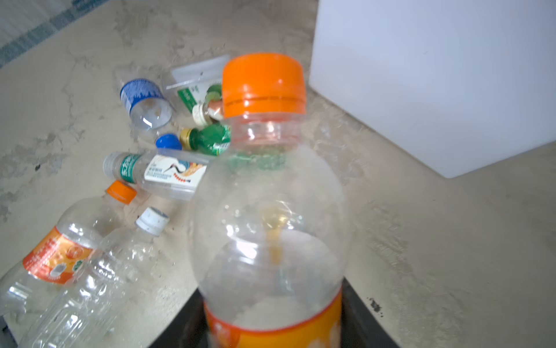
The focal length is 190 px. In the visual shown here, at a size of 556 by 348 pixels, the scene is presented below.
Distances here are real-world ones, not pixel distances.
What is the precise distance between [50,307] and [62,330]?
0.03 m

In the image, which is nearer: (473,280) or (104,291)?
(104,291)

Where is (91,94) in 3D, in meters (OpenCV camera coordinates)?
(-0.335, -0.132, 0.356)

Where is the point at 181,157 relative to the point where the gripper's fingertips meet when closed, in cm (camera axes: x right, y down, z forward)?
(-11.6, -6.7, 15.1)

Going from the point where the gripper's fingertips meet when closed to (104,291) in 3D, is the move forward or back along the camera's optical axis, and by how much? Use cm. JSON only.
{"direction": "forward", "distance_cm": 10.8}

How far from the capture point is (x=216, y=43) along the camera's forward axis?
392mm

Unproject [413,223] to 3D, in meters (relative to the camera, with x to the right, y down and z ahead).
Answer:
(0.191, 0.066, 0.270)

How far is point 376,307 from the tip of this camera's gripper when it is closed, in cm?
21.7

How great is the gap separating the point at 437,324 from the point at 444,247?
0.09m

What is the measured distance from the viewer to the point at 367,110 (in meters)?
0.29

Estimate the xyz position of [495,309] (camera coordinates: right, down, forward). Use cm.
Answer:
(26.5, 15.5, 23.5)

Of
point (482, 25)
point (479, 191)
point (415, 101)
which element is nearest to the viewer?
point (482, 25)

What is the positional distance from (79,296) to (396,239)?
366mm

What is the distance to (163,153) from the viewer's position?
0.825ft

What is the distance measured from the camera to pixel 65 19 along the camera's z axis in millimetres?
455

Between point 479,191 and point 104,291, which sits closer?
point 104,291

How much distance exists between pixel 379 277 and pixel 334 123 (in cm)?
21.6

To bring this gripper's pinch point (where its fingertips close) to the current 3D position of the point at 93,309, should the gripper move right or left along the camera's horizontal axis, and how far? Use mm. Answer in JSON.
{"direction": "left", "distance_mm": 183}

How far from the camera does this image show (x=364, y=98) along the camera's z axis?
11.12 inches

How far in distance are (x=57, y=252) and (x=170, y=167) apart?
143 millimetres

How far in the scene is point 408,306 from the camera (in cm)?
23.7

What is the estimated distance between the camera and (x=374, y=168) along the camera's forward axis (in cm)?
29.7

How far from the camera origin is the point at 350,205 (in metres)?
0.28

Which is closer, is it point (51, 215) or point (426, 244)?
point (426, 244)

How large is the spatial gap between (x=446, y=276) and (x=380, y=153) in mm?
169

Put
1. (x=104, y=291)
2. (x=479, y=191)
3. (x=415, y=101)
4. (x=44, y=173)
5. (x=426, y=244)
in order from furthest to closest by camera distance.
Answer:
(x=44, y=173)
(x=479, y=191)
(x=426, y=244)
(x=415, y=101)
(x=104, y=291)

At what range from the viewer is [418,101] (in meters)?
0.23
